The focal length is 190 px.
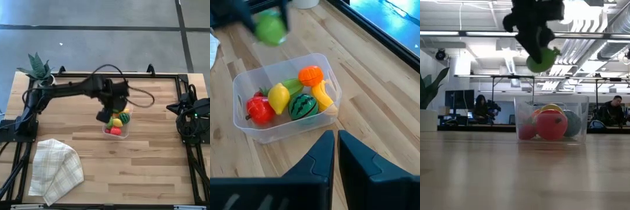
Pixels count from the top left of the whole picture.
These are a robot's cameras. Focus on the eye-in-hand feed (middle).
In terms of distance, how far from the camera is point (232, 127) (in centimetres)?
42.2

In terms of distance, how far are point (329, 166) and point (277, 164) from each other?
0.315m

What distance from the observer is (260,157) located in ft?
1.217

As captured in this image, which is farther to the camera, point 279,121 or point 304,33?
point 304,33

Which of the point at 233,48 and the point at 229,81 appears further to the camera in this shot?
the point at 233,48

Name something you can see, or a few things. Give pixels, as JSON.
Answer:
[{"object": "tub", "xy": [246, 126]}]

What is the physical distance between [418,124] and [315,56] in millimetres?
255

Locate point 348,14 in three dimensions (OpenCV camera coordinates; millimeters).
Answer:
(114, -306, 640)

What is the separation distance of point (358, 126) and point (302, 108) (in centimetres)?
12.1

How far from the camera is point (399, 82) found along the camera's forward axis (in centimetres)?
44.3

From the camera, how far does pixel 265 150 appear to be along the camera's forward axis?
37.8cm

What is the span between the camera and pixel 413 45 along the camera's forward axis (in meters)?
2.073

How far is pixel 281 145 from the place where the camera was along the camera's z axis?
38.2 centimetres

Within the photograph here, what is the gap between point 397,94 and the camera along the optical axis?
1.387 feet

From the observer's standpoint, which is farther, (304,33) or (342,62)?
(304,33)

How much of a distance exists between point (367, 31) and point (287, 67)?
30.4 centimetres

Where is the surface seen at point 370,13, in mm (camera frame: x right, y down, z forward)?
(737, -1213, 2476)

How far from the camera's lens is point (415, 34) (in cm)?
219.1
